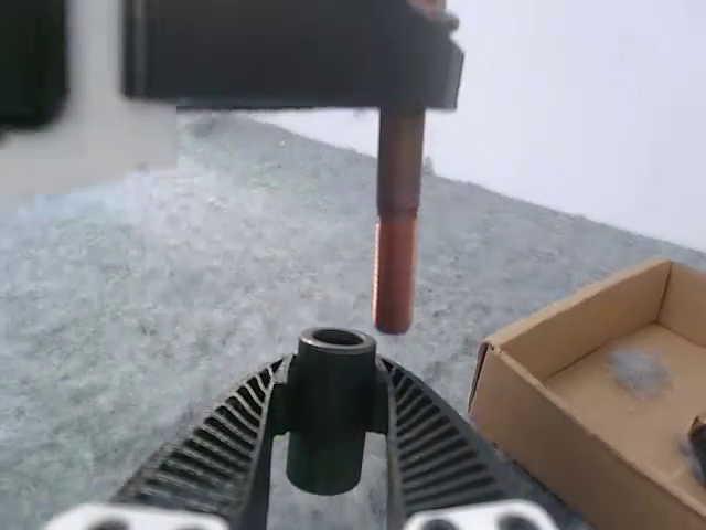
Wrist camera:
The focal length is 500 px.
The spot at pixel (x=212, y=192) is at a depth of 449 mm.
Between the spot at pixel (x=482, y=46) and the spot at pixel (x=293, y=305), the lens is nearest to the spot at pixel (x=293, y=305).
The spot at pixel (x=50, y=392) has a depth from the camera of 221 mm.
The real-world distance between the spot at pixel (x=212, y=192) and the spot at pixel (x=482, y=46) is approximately 275 mm.
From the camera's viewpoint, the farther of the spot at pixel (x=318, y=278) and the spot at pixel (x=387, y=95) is the spot at pixel (x=318, y=278).
